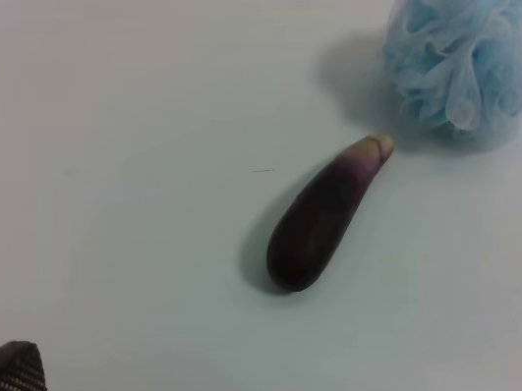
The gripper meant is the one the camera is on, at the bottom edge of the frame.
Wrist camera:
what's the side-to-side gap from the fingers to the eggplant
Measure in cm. 3.0 right
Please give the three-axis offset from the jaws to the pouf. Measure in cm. 13.4 right, 2.0 up, 32.0 forward
